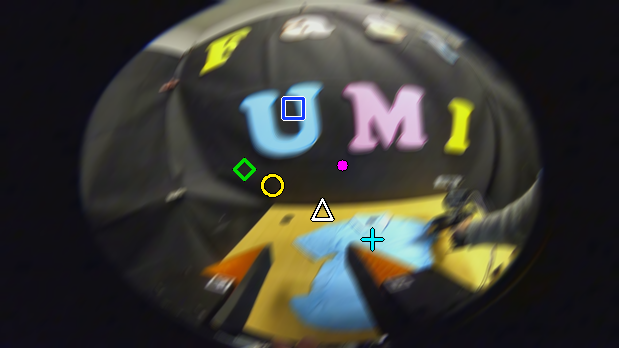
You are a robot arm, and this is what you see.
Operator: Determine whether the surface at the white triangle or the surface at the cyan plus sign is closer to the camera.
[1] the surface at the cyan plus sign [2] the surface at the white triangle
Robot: [1] the surface at the cyan plus sign
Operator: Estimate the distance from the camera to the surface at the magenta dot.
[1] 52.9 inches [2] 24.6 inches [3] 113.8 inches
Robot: [2] 24.6 inches
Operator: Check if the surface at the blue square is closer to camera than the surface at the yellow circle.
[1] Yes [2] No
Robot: [1] Yes
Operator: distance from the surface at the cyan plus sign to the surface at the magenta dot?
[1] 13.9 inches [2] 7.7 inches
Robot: [1] 13.9 inches
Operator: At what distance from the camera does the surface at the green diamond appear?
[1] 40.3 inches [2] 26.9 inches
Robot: [2] 26.9 inches
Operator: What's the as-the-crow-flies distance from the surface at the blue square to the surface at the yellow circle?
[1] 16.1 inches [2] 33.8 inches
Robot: [1] 16.1 inches
